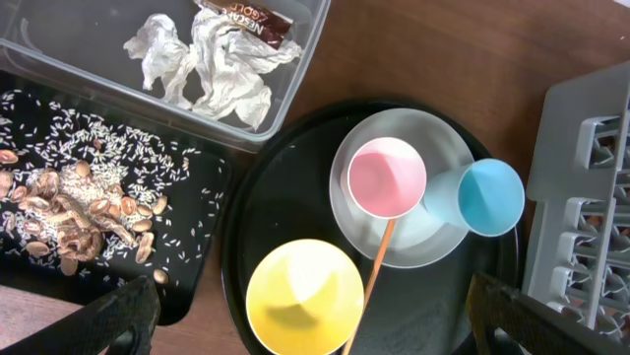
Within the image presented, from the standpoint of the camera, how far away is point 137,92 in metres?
0.335

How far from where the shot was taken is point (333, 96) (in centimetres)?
39.1

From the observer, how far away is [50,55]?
341mm

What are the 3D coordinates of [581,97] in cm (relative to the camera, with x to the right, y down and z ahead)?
(33.1, -10.1, 39.5)

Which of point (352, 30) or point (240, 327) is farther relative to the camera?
point (352, 30)

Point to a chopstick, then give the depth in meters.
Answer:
(376, 266), 0.357 meters

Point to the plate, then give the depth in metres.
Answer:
[427,237], 0.391 metres

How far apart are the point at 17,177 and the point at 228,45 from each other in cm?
25.7

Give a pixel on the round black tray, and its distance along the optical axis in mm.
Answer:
(439, 306), 392 mm

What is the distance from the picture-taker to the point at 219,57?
340 millimetres

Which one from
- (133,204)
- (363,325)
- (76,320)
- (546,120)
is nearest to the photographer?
(76,320)

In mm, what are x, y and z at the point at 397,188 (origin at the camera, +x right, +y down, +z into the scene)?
(79, 10, 311)

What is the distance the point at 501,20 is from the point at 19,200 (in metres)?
0.620

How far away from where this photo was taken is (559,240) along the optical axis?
0.363 meters

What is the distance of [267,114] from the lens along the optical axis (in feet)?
1.199

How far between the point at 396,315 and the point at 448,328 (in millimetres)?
71

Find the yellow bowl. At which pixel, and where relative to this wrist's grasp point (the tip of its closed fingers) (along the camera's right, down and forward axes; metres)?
[306, 295], offset (-0.010, 0.099, 0.267)

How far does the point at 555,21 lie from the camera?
17.82 inches

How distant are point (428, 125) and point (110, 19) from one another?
38.5cm

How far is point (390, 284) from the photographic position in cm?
38.4

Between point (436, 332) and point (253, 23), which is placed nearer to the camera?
point (253, 23)
